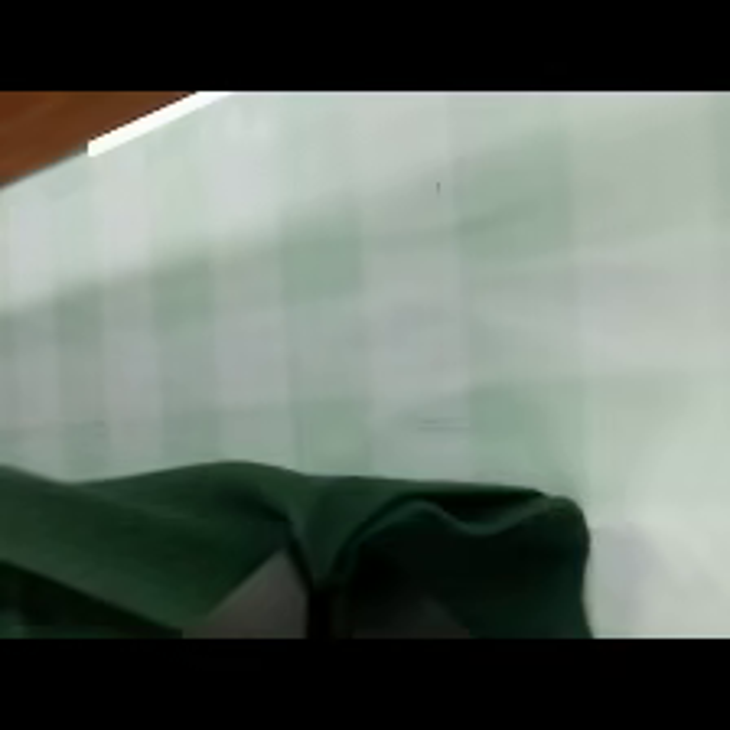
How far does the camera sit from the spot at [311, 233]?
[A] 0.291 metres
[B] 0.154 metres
[A] 0.291 metres
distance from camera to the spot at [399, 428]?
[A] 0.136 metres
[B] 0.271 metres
[B] 0.271 metres
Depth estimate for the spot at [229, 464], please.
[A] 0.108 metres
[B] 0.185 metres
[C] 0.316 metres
[C] 0.316 metres
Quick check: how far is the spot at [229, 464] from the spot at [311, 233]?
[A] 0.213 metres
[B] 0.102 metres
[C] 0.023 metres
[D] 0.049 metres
[B] 0.102 metres
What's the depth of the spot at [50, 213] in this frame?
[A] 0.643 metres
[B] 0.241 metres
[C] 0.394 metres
[C] 0.394 metres
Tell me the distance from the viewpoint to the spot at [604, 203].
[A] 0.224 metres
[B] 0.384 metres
[A] 0.224 metres
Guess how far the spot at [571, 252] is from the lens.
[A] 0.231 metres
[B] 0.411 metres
[A] 0.231 metres
